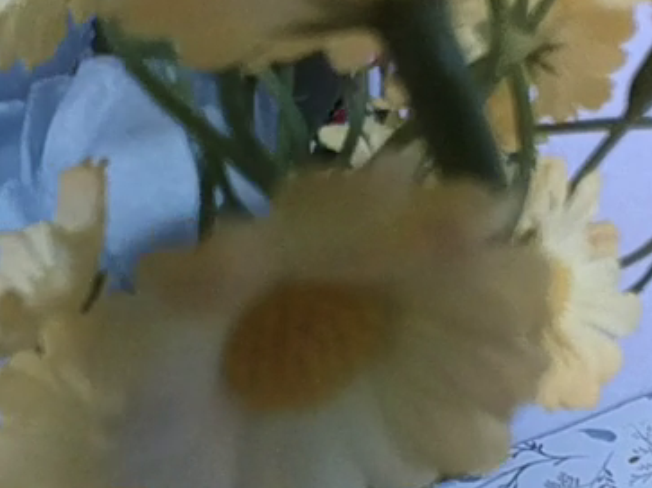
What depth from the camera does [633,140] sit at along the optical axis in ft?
1.16

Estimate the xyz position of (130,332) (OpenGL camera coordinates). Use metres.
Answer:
(-0.020, -0.009, -0.061)

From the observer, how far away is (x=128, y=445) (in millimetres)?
59

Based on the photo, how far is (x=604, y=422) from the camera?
421mm

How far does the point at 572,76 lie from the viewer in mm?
81

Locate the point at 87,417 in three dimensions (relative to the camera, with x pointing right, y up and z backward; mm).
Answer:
(-26, -18, -61)

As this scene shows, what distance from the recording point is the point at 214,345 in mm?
60

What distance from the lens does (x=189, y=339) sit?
0.197 feet

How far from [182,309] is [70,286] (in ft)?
0.06

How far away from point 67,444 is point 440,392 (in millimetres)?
40

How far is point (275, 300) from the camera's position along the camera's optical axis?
2.36 inches

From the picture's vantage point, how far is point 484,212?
5.8cm

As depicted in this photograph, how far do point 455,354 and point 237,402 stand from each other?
2.2cm

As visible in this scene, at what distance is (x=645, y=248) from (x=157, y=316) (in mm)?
402

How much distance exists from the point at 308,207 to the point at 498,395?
0.03 m

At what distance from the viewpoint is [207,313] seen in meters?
0.06

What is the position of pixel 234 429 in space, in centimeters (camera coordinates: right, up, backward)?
(-0.9, -1.8, -5.8)
